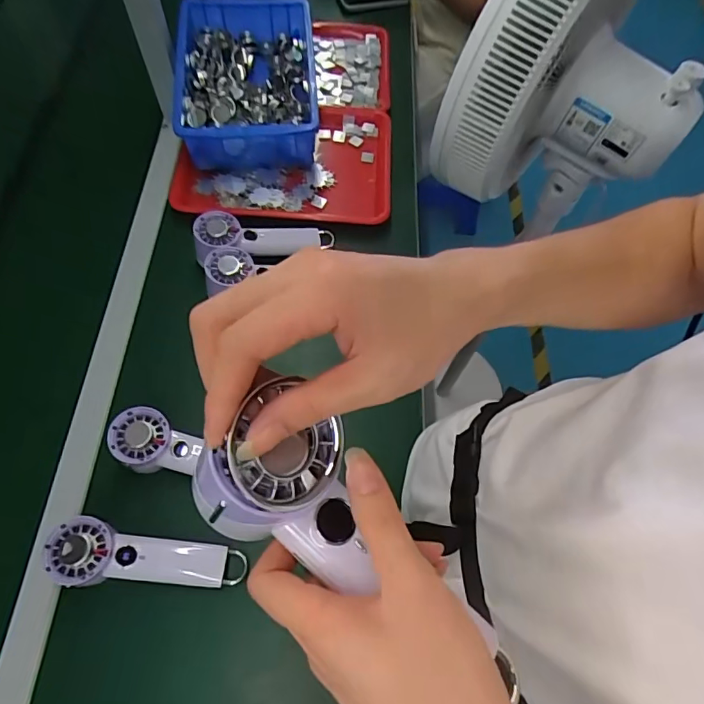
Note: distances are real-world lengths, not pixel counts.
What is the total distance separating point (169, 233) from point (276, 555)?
2.036 feet

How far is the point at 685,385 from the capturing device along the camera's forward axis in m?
0.240

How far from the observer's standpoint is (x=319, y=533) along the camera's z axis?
0.774ft

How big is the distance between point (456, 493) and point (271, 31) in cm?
82.7

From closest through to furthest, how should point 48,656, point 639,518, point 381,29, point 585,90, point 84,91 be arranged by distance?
point 639,518 < point 48,656 < point 585,90 < point 84,91 < point 381,29

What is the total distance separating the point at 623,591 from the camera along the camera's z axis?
0.739 feet

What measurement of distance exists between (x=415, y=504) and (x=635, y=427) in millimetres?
212

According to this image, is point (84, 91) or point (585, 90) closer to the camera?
point (585, 90)

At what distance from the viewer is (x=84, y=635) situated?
1.617 feet

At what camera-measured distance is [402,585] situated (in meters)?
0.199

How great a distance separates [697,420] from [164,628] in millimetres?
517

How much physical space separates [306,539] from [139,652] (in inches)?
15.42

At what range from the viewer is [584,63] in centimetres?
54.1

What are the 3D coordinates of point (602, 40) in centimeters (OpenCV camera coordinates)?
(27.0, -33.6, 53.0)

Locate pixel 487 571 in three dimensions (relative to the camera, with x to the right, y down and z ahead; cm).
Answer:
(9.1, 14.7, 33.4)

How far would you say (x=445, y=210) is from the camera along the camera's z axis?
5.454ft

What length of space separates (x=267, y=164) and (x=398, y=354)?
0.669 meters

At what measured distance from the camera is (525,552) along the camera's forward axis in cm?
28.8

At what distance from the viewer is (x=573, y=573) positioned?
25.2 centimetres

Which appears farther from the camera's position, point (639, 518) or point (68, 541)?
point (68, 541)

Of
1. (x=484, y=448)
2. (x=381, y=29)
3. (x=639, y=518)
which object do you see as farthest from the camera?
(x=381, y=29)

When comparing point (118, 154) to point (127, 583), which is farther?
point (118, 154)

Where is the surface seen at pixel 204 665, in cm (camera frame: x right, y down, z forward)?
(-14.8, 31.5, 50.3)
